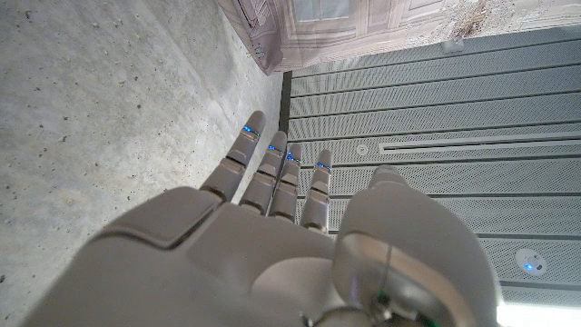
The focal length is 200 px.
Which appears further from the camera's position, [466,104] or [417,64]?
[417,64]

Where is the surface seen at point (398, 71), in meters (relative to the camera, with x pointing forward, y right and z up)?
(1.565, 0.807, 0.711)

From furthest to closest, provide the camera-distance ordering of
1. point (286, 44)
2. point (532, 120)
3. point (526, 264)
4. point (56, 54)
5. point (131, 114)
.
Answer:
point (532, 120)
point (526, 264)
point (286, 44)
point (131, 114)
point (56, 54)

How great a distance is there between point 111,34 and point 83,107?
15.5 cm

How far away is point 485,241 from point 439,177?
0.366 metres

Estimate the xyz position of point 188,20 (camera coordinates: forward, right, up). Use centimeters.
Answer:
(61.5, -32.3, 42.3)

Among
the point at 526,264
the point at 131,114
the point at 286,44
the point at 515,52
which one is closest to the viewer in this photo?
the point at 131,114

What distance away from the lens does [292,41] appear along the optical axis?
72.9 cm

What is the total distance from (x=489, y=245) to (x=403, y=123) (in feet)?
2.605

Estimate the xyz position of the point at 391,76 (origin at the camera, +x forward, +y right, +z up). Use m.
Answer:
(1.557, 0.753, 0.669)

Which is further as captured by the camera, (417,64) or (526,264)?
(417,64)

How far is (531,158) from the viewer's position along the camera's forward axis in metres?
1.160

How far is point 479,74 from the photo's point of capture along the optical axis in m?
1.422

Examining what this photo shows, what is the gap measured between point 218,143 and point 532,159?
5.575 ft

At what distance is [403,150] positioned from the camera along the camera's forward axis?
1322 mm

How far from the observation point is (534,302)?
94.9 cm

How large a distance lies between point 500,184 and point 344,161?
87.0cm

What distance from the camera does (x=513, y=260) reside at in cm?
101.6

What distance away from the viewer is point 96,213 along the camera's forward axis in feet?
1.193

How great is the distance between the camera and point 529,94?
4.278 feet

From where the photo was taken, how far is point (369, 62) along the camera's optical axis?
5.438 feet

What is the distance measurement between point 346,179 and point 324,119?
474 millimetres

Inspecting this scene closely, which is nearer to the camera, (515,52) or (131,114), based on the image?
(131,114)
